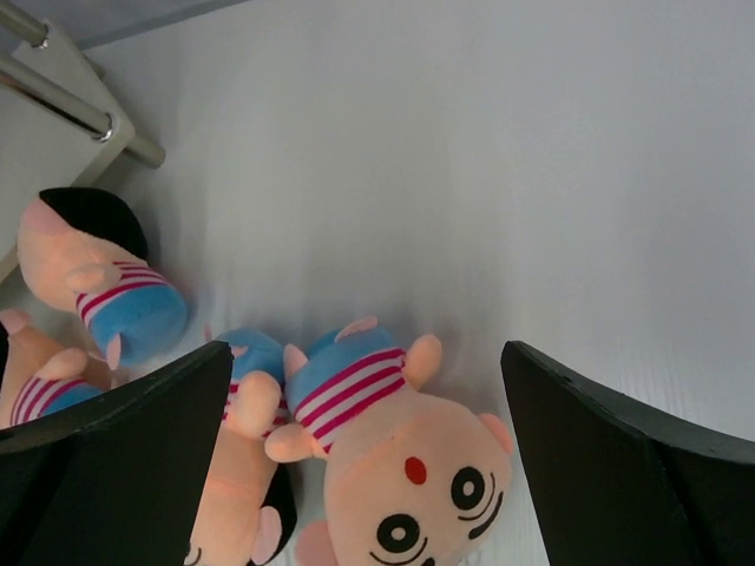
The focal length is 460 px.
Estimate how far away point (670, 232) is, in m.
0.315
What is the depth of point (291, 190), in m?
0.421
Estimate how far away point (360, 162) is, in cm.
40.4
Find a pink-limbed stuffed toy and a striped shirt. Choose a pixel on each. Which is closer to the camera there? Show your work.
Pink-limbed stuffed toy: pixel (418, 472), depth ≈ 24.7 cm
Striped shirt: pixel (373, 376), depth ≈ 29.5 cm
Comparison: 24.7 < 29.5
Closer to the camera: pink-limbed stuffed toy
